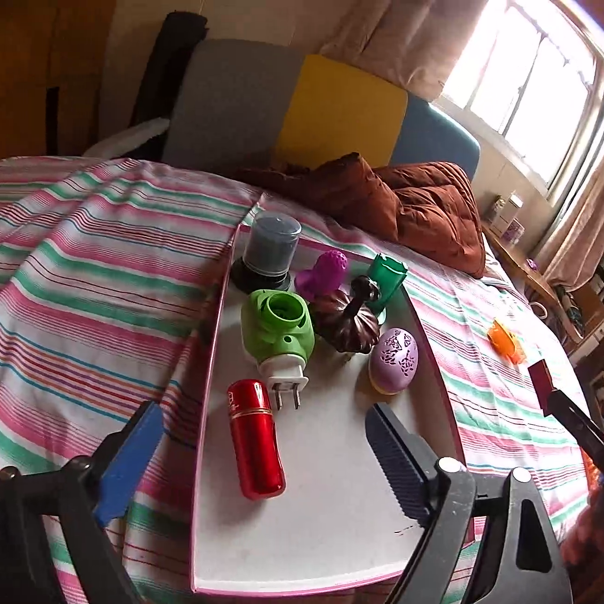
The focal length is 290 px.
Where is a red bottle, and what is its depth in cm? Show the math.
Pixel: (255, 437)
Endpoints: (232, 443), (276, 435)
Apparent span = √((276 − 232)² + (443 − 435)²) = 45 px
Physical span ≈ 2.5 cm
Depth = focal length × physical span ÷ apparent span = 290 × 2.5 ÷ 45 = 16.1 cm
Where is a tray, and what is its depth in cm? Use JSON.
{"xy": [312, 548], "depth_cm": 13.1}
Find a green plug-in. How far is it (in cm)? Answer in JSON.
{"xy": [278, 330], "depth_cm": 18.9}
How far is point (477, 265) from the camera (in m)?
0.483
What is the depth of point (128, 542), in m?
0.104
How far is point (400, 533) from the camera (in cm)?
14.2
